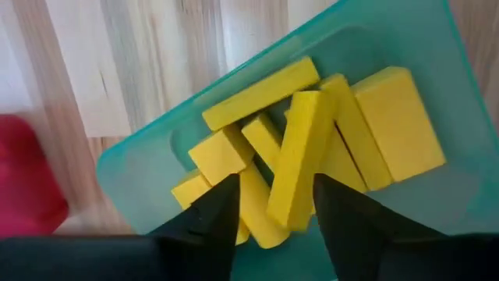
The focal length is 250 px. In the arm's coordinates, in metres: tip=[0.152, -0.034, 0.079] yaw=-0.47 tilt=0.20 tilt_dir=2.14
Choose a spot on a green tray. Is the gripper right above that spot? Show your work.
Green tray: pixel (140, 168)
Spot straight below the gripper: (282, 155)
Error right in the picture ≈ -0.125 m
Error up in the picture ≈ -0.029 m
Picture right, in the arm's axes = (cos(yaw), sin(yaw)) = (cos(-0.47), sin(-0.47)) = (0.892, -0.453)
Picture up, in the arm's axes = (-sin(yaw), cos(yaw)) = (0.453, 0.892)
Move = error right × picture right + error up × picture up = -0.125 × (0.892, -0.453) + (-0.029) × (0.453, 0.892) = (-0.125, 0.031) m
Target = tip + move = (0.152, -0.034) + (-0.125, 0.031) = (0.027, -0.003) m
Length of the move = √((-0.125)² + 0.031²) = 0.129 m
Lined up (within 0.02 m)? 0.129 ≥ 0.02, so no
